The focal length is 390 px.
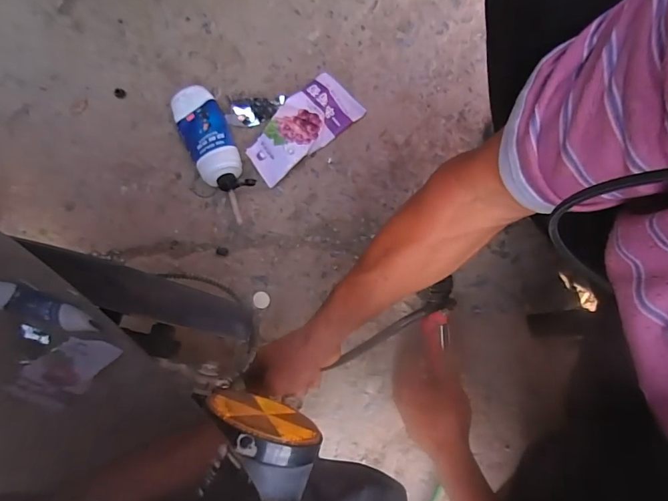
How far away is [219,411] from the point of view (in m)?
0.177

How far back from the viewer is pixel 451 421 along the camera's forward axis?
0.459 meters

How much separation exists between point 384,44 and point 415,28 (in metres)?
0.061

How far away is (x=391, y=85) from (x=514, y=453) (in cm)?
59.5

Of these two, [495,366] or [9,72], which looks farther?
[9,72]

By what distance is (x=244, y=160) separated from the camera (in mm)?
657

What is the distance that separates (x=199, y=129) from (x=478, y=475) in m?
0.589

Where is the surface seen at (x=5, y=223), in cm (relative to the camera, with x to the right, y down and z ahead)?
(-53.2, -4.6, 66.1)

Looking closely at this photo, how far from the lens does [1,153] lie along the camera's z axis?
683 millimetres

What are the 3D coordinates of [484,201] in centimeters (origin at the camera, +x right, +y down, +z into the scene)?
(12.7, -4.2, 32.5)

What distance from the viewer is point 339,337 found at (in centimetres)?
44.4

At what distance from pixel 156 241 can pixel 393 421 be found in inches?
17.72

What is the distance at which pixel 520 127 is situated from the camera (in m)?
0.254

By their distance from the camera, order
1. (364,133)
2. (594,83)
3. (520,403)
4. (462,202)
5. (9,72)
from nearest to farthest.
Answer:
(594,83)
(462,202)
(520,403)
(364,133)
(9,72)

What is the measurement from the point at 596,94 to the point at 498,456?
51.7 cm

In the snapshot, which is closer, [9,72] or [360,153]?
[360,153]

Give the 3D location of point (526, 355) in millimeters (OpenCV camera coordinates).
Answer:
(278, 149, 563)

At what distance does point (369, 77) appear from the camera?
0.659 meters

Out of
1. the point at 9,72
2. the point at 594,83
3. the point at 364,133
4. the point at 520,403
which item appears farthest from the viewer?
the point at 9,72

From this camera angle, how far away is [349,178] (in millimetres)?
629

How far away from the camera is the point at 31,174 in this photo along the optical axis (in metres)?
0.667

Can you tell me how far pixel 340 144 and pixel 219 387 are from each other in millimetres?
433
